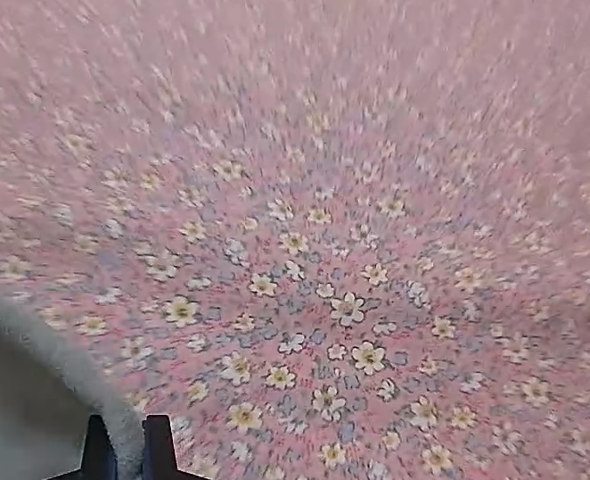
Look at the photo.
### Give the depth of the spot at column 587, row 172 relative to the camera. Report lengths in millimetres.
270 mm

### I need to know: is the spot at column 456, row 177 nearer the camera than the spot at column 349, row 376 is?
no

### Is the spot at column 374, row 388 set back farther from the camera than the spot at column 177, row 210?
no

